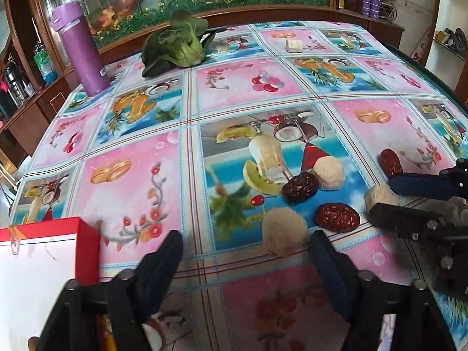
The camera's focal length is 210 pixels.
For a two-finger grasp, how wide is the dark date in millimetres? Tell me briefly.
Maybe 18 mm.
how far the table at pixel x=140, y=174 from the pale round cake at pixel x=284, y=233
Report lengths in millimetres. Tell me briefly.
Around 132 mm.
Using depth, how far is the leafy green vegetable at pixel x=176, y=43 from the dark date at pixel x=300, y=188 in millimetres? Tell me briefly.
Close to 282 mm.
Compare the dark date with the table: which one is closer to the camera? Answer in a sentence.
Pretty sure it's the dark date.
I want the one farther from the camera, the pale round cake or the leafy green vegetable. Answer in a sentence.
I think the leafy green vegetable.
